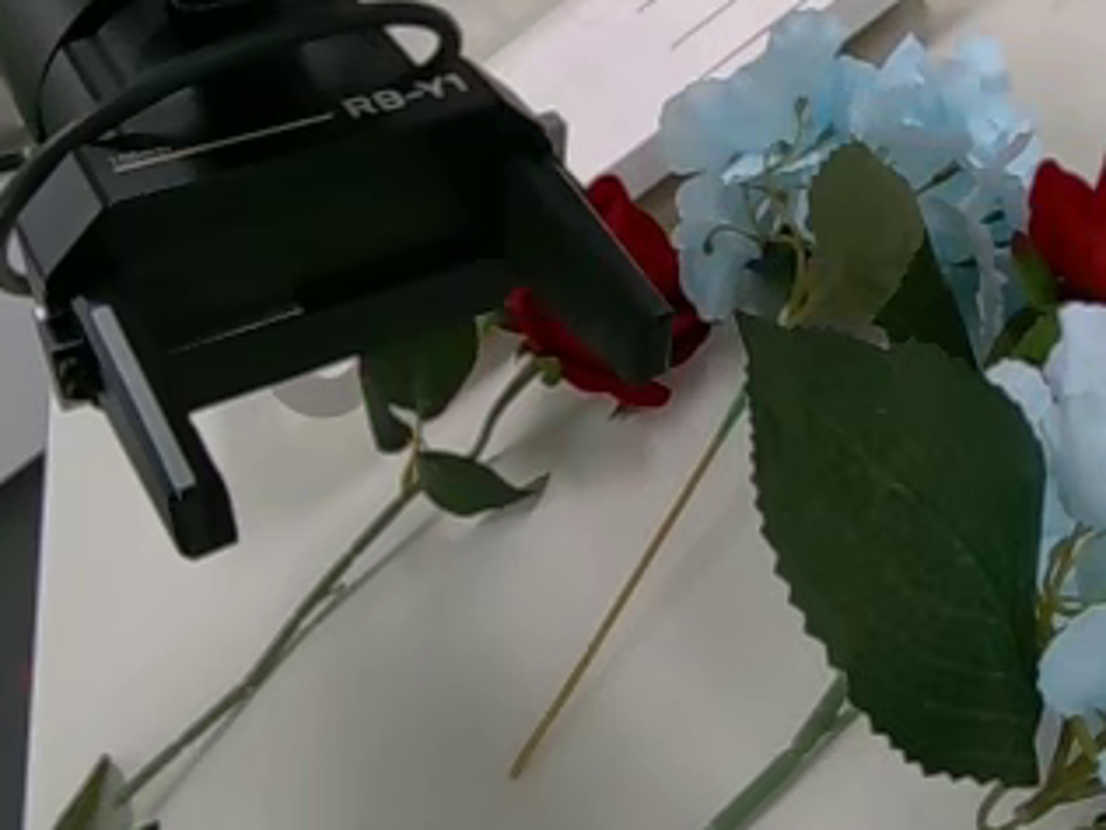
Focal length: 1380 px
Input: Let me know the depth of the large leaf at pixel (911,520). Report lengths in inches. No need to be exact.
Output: The large leaf at pixel (911,520) sits about 11 inches away.
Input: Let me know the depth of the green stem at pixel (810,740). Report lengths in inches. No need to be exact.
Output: The green stem at pixel (810,740) sits about 15 inches away.
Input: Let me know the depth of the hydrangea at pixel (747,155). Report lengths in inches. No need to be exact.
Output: The hydrangea at pixel (747,155) sits about 20 inches away.
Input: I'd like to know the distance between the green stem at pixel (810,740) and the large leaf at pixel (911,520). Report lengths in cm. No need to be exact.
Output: About 15 centimetres apart.
